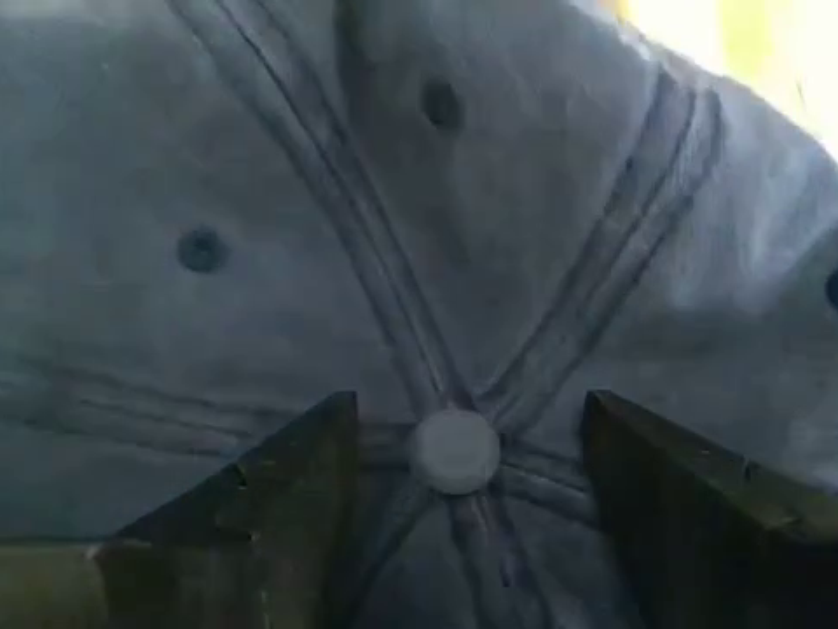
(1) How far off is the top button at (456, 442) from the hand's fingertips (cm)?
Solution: 1.3 cm
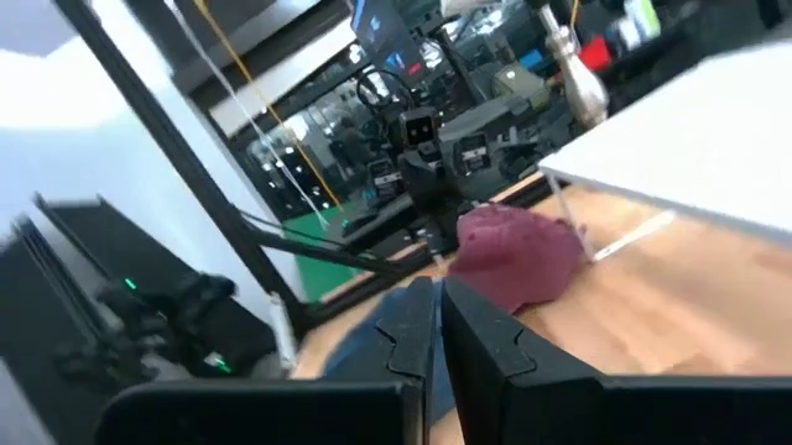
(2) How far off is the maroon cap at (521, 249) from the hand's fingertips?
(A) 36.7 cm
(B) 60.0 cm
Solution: A
